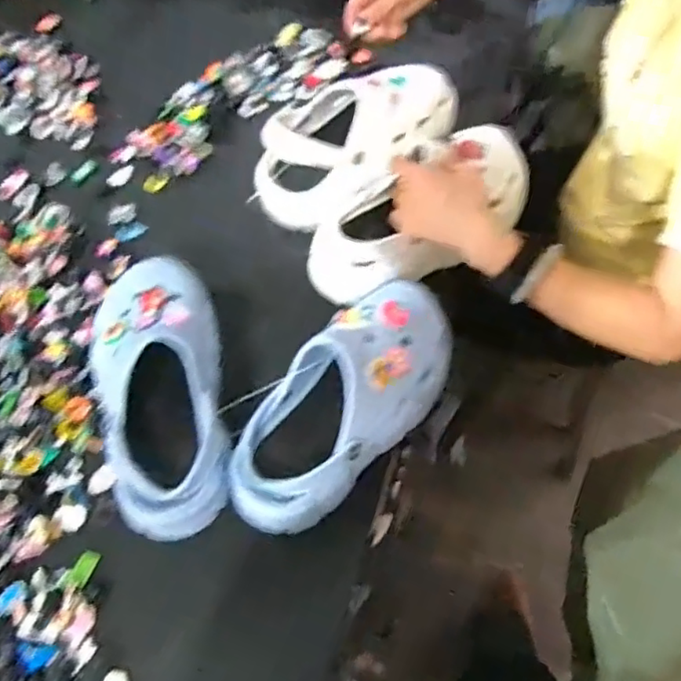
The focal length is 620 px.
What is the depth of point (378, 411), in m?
0.515
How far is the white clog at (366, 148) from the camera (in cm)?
72.1
